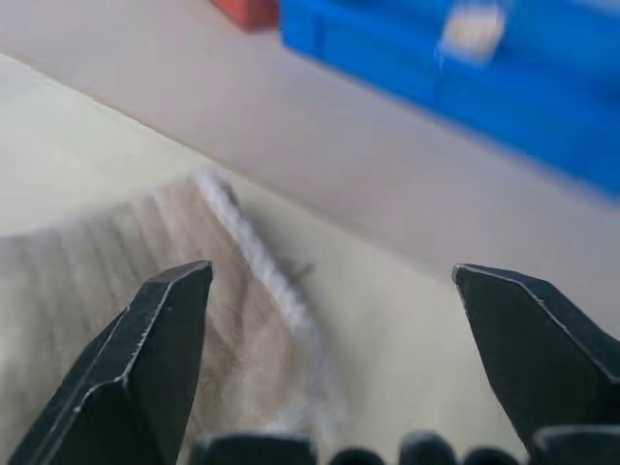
Range to point (17, 70)?

About 300 mm from the camera.

Point (317, 275) vs point (230, 41), which is nearer the lens?

Point (317, 275) is closest.

Find the distance between point (486, 324) and the camera.

Roughly 86 mm.

Give the depth of point (570, 346) relative to the camera.

The camera is 62 mm from point (570, 346).

From the camera's point of view, is point (226, 18) or point (475, 293) farther away?

That would be point (226, 18).

Next, the distance between point (570, 346) and point (317, 275).

Looks like 151 mm.

